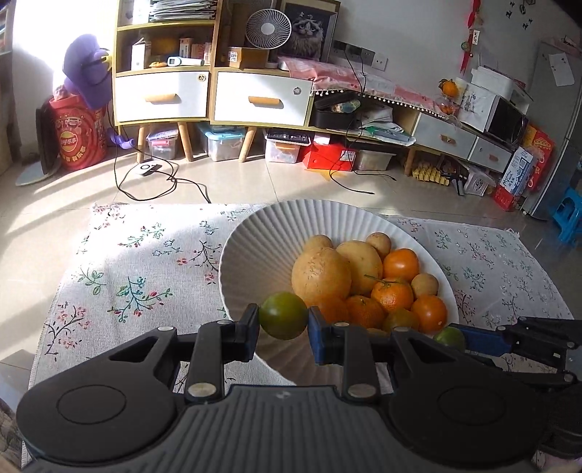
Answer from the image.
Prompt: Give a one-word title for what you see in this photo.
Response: Fruit

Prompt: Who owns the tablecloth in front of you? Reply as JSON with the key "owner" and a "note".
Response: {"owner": null, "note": "I can't tell who owns the tablecloth from the photo."}

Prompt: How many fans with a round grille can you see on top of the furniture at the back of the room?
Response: There is one round fan on top of the furniture.

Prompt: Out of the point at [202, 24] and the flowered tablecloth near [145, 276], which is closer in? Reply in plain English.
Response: In this photo, of the point at [202, 24] and the flowered tablecloth near [145, 276], the one closer to the camera is the flowered tablecloth near [145, 276].

